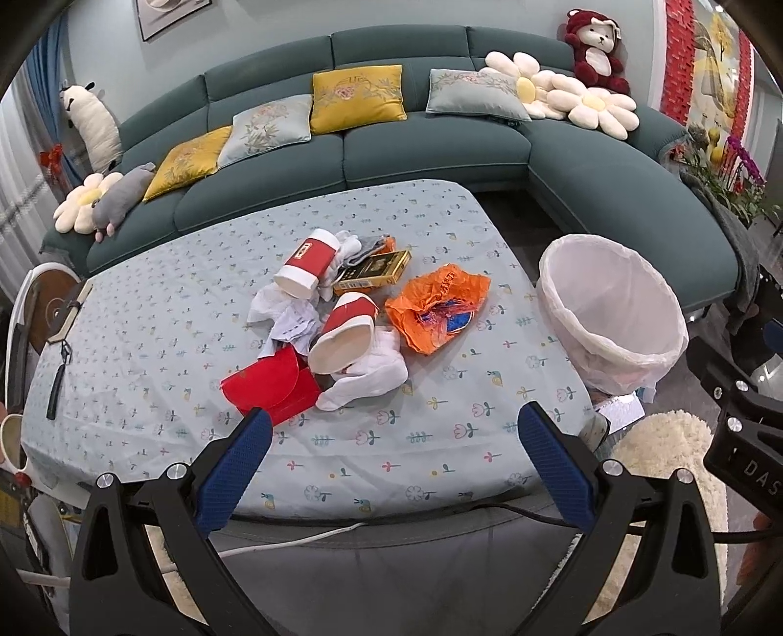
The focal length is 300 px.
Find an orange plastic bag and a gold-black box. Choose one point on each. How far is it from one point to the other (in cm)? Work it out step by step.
Orange plastic bag: pixel (435, 305), depth ~ 36.4 cm
Gold-black box: pixel (371, 272), depth ~ 36.0 cm
Offset across the image ~ 8.7 cm
Depth offset = 36.4 - 36.0 = 0.4 cm
Straight-line distance = sqrt(offset across the image**2 + depth offset**2) = sqrt(8.7**2 + 0.4**2) = 8.7 cm
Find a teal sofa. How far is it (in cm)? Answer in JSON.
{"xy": [416, 146], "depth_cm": 91.3}
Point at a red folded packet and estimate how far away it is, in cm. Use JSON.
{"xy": [272, 384], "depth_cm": 28.0}
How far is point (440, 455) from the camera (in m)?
0.263
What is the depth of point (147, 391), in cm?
33.1
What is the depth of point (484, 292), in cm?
36.5
